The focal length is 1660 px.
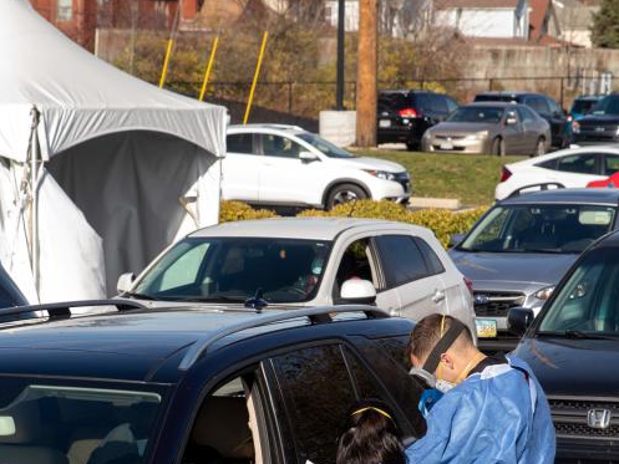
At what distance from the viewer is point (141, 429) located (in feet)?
17.0

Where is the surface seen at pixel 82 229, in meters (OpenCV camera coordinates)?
(-2.15, -0.02, 15.77)

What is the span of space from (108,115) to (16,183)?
3.86 feet

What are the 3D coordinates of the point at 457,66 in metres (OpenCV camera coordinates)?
(5.93, -6.62, 66.86)

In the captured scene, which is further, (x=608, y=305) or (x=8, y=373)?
(x=608, y=305)

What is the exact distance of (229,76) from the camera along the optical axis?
5508cm

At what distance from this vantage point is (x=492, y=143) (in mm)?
44111

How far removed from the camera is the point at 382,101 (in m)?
47.8

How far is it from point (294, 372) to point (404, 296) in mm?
7404

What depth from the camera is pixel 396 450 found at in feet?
15.6

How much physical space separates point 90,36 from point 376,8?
112ft

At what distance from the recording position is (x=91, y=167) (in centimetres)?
1744

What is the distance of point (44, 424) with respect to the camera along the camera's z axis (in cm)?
529

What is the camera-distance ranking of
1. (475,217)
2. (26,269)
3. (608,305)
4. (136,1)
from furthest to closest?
(136,1)
(475,217)
(26,269)
(608,305)

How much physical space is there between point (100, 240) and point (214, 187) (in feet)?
6.76

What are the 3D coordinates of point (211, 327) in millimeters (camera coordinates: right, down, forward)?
(-352, 343, 5929)

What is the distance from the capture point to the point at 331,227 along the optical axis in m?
13.4

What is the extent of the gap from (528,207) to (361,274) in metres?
5.68

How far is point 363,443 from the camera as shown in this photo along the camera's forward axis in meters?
4.71

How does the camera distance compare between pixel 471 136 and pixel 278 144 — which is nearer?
pixel 278 144

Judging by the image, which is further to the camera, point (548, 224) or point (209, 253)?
point (548, 224)

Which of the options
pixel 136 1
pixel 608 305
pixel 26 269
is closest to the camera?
pixel 608 305

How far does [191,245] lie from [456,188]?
24.8 meters
